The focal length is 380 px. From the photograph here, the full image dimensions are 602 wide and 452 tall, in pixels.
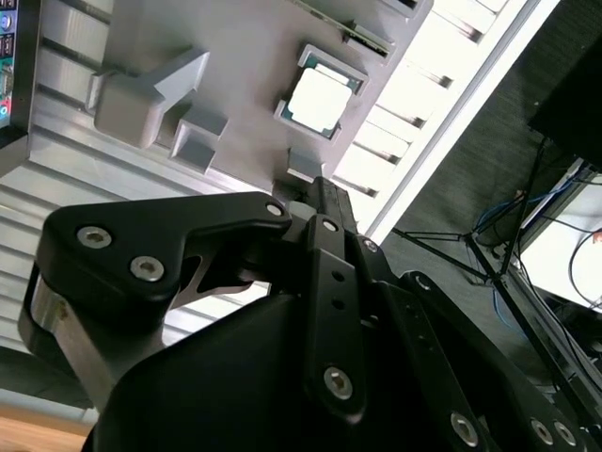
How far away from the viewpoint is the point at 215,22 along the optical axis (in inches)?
11.30

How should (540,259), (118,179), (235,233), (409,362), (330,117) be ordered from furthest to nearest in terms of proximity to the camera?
1. (540,259)
2. (118,179)
3. (330,117)
4. (235,233)
5. (409,362)

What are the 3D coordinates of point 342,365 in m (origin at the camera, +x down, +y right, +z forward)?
(0.025, 0.008, 0.067)

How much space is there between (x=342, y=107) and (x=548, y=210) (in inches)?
46.37

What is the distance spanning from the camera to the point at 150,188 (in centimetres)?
37.2

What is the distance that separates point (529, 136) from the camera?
1.20 metres

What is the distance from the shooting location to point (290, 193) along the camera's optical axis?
35.1 cm

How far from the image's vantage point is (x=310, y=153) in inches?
13.55

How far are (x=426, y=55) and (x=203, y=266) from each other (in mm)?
287

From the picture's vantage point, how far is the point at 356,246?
12.1cm

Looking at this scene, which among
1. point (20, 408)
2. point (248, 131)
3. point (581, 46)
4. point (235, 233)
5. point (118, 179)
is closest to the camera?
point (235, 233)

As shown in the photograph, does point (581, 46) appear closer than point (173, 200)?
No

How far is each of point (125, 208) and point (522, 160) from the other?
56.09 inches

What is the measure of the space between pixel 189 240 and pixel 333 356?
1.65 inches

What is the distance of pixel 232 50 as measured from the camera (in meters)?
0.30

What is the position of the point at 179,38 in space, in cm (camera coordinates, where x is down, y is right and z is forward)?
(-14.7, -9.5, 29.3)

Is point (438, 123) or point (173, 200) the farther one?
point (438, 123)

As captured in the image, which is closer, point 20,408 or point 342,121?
point 342,121

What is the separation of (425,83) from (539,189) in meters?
1.15

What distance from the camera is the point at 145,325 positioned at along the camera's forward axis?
0.07 meters

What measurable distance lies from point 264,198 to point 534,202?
1216 mm

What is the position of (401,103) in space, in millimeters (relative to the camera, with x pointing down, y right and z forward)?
(-106, 89, 327)

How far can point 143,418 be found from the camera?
0.05 meters
